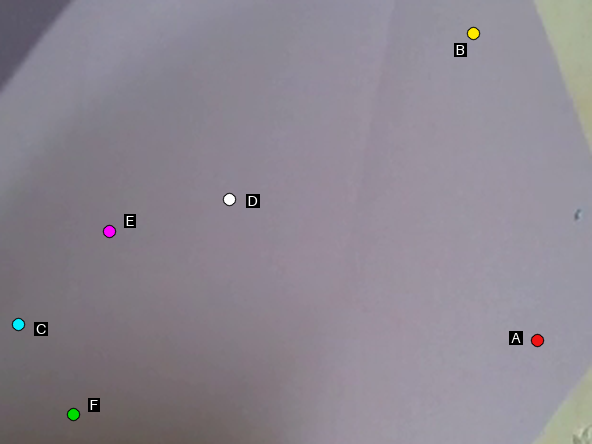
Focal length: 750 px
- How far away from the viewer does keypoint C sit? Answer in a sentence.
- I'd estimate 2.9 inches.
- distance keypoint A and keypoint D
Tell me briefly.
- 2.3 inches or so.
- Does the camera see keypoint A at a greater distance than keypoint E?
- yep
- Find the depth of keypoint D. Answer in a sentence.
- That's 3.4 inches.
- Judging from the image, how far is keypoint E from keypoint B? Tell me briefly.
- 2.3 inches
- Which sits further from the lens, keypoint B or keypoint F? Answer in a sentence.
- That would be keypoint B.
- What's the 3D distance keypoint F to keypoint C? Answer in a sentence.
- They're about 0.5 inches apart.
